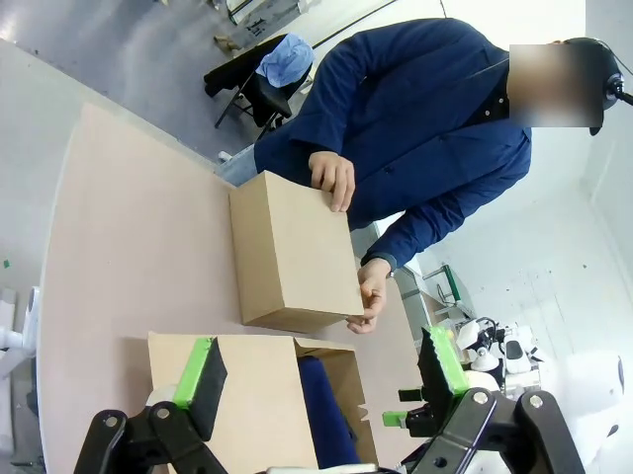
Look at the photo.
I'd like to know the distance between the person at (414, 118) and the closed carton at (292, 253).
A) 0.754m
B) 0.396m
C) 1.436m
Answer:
B) 0.396m
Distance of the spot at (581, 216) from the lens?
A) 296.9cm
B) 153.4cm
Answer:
A) 296.9cm
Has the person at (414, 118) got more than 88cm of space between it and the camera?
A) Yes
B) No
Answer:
B) No
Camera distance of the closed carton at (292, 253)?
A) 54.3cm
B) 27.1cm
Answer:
A) 54.3cm
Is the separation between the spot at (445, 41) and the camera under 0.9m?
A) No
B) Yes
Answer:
B) Yes
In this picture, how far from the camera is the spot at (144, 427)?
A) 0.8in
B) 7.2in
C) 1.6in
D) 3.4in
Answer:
D) 3.4in
